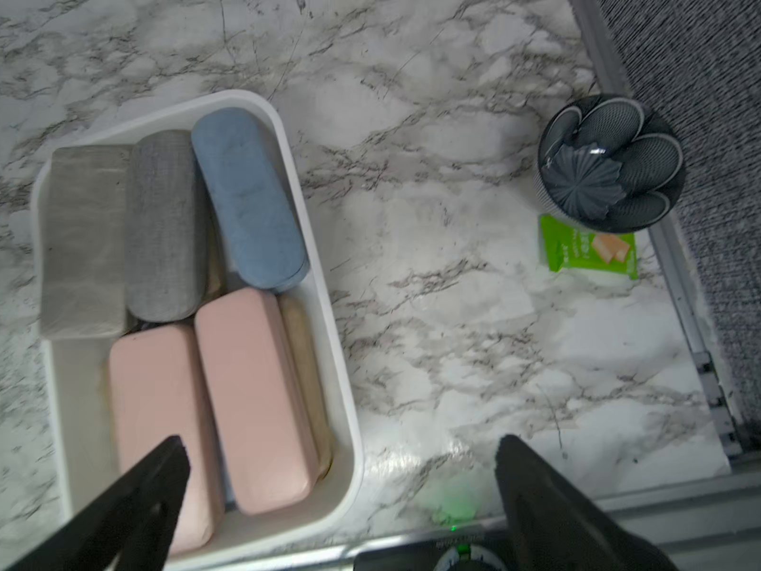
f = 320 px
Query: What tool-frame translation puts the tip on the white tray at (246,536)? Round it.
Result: 7 centimeters left, then 19 centimeters down, then 7 centimeters forward
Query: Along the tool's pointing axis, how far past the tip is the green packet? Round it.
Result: approx. 22 centimeters
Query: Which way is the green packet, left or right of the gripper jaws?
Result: right
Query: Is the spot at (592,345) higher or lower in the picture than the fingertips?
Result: higher
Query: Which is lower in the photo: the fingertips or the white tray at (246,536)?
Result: the white tray at (246,536)
